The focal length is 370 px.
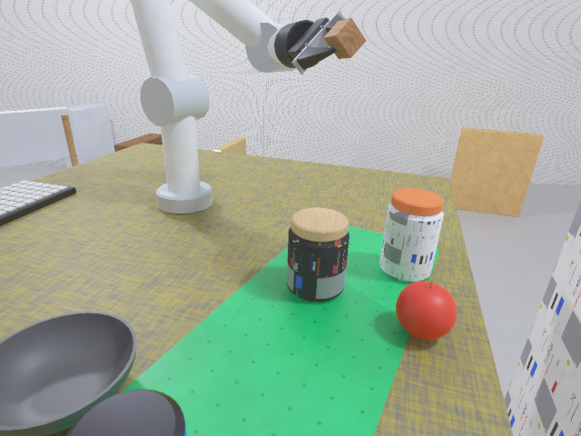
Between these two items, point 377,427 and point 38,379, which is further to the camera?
point 38,379

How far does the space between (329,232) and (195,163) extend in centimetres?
36.9

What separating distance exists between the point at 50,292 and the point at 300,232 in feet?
1.08

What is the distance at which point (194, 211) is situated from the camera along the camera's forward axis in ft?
2.30

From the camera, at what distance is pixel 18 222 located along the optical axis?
649 mm

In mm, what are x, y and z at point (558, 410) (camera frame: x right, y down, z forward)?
(605, 433, 845)

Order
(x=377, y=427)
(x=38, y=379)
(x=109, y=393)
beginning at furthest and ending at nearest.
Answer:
(x=38, y=379) > (x=377, y=427) > (x=109, y=393)

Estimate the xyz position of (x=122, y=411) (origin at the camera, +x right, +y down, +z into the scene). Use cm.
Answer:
(-7.9, 9.1, 17.6)

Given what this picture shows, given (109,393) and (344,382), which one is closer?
(109,393)

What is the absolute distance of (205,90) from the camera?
66.7 centimetres

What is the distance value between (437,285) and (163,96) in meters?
0.50

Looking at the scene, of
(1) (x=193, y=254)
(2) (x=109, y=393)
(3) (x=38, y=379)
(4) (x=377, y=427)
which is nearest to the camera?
(2) (x=109, y=393)

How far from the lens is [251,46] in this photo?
0.66 metres

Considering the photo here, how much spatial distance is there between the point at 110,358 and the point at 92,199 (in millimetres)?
480

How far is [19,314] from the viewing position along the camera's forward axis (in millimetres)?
436

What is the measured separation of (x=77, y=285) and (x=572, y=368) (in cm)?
98.0

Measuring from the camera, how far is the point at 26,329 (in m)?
0.36

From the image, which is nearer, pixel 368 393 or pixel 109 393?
pixel 109 393

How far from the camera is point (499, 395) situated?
354mm

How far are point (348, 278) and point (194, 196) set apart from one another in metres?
0.33

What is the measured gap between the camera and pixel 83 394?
1.097ft

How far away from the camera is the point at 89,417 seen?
0.568 feet

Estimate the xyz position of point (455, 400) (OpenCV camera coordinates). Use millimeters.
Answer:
(153, 169, 348)
